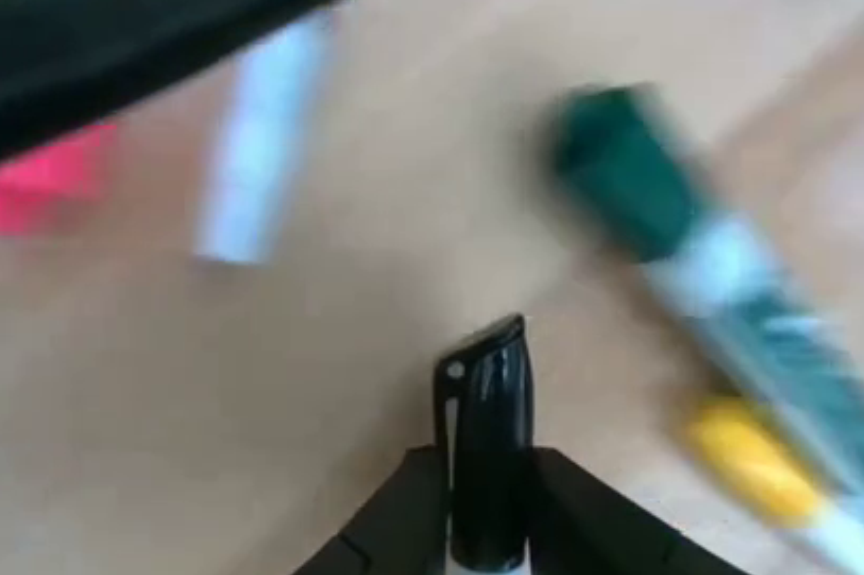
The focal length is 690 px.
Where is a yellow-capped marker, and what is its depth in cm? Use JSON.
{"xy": [758, 467], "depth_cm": 13.6}
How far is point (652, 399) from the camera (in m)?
0.135
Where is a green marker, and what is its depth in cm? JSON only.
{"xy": [716, 276], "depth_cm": 11.3}
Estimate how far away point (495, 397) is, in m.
0.095
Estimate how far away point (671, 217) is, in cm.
10.7
